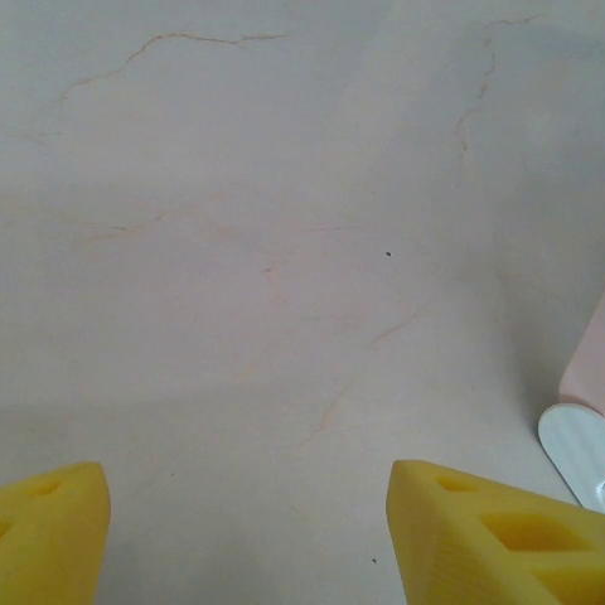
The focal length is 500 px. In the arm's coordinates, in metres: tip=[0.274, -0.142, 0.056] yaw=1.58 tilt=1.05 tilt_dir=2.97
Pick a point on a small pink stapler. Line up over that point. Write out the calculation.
Small pink stapler: at (590, 434)
Spot straight below the gripper: (199, 521)
Error right in the image ~ 0.114 m
Error up in the image ~ 0.026 m
Image right, in the arm's axes = (cos(yaw), sin(yaw)) = (cos(1.58), sin(1.58)) = (-0.009, 1.000)
Image up, in the arm's axes = (-sin(yaw), cos(yaw)) = (-1.000, -0.009)
Move = error right * image right + error up * image up = 0.114 * (-0.009, 1.000) + 0.026 * (-1.000, -0.009) = (-0.027, 0.114) m
Target = tip + move = (0.274, -0.142) + (-0.027, 0.114) = (0.247, -0.028) m
Length of the move = sqrt((-0.027)**2 + 0.114**2) = 0.117 m
Lined up before moving (within 0.02 m)? 0.117 >= 0.02, so no
